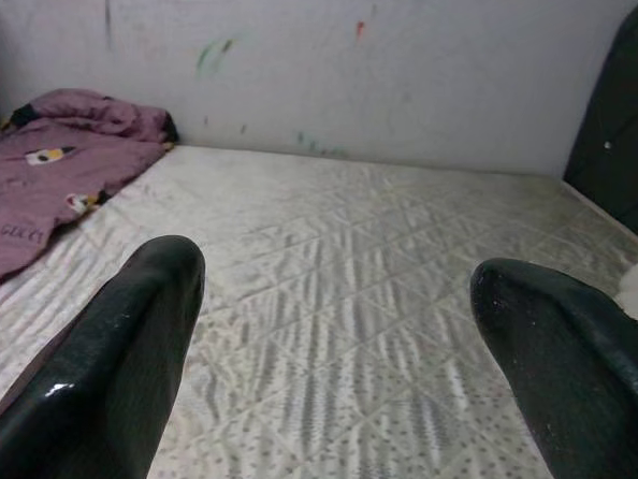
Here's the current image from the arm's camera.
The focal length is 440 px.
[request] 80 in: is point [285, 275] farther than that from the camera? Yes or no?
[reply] no
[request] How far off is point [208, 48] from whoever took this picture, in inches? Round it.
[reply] 51 in
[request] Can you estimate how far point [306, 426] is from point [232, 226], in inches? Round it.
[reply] 21 in
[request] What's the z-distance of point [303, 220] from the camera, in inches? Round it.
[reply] 39 in
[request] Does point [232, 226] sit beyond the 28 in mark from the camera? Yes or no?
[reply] yes
